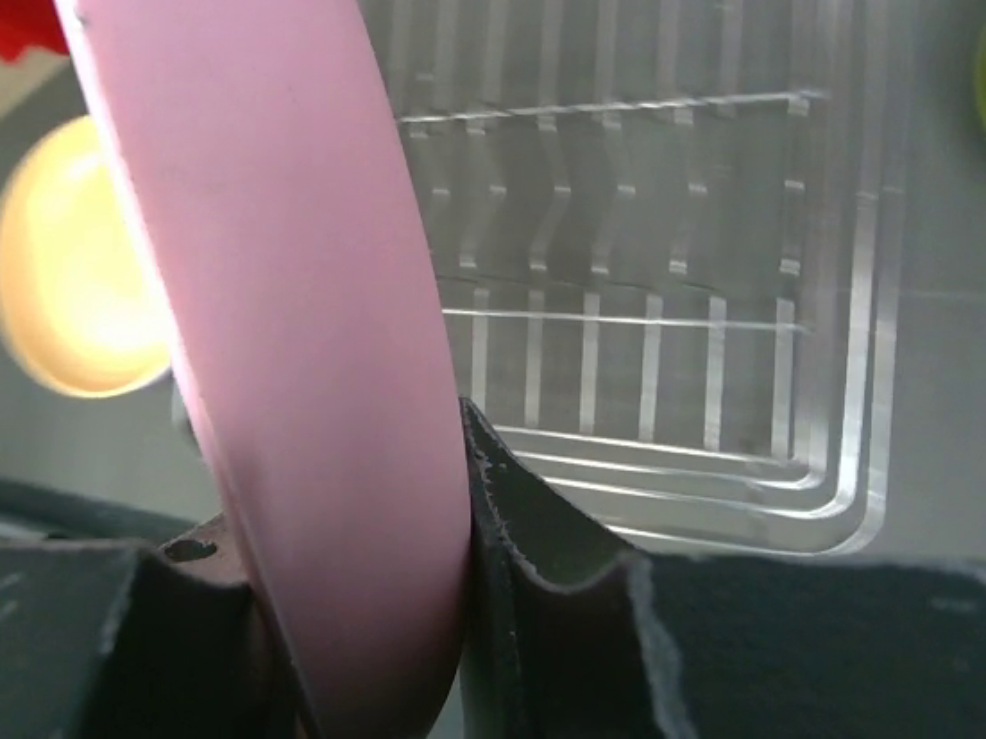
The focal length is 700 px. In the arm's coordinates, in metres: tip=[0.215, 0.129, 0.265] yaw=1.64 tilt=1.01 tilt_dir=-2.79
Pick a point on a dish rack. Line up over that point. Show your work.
Dish rack: pixel (648, 76)
Spot straight below the gripper: (603, 386)
Offset right in the image ≈ 0.029 m
Offset up in the image ≈ 0.166 m
Image right, in the arm's axes = (cos(yaw), sin(yaw)) = (cos(1.64), sin(1.64)) = (-0.069, 0.998)
Image up, in the arm's axes = (-sin(yaw), cos(yaw)) = (-0.998, -0.069)
Move = offset right × image right + offset up × image up = 0.029 × (-0.069, 0.998) + 0.166 × (-0.998, -0.069) = (-0.168, 0.017) m
Goal = tip + move = (0.215, 0.129) + (-0.168, 0.017) = (0.047, 0.146) m
Distance to move = √((-0.168)² + 0.017²) = 0.169 m
Lined up to begin with (within 0.02 m)? 0.169 ≥ 0.02, so no
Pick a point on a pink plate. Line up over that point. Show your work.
Pink plate: pixel (222, 50)
Spot straight below the gripper: (603, 386)
Offset right in the image ≈ 0.016 m (as if seen from straight overhead; perspective puts the point's pixel left of the landing spot)
Offset up in the image ≈ 0.040 m
Image right, in the arm's axes = (cos(yaw), sin(yaw)) = (cos(1.64), sin(1.64)) = (-0.069, 0.998)
Image up, in the arm's axes = (-sin(yaw), cos(yaw)) = (-0.998, -0.069)
Move = offset right × image right + offset up × image up = 0.016 × (-0.069, 0.998) + 0.040 × (-0.998, -0.069) = (-0.041, 0.013) m
Goal = tip + move = (0.215, 0.129) + (-0.041, 0.013) = (0.174, 0.142) m
Distance to move = √((-0.041)² + 0.013²) = 0.043 m
Lined up to begin with (within 0.02 m)? 0.043 ≥ 0.02, so no
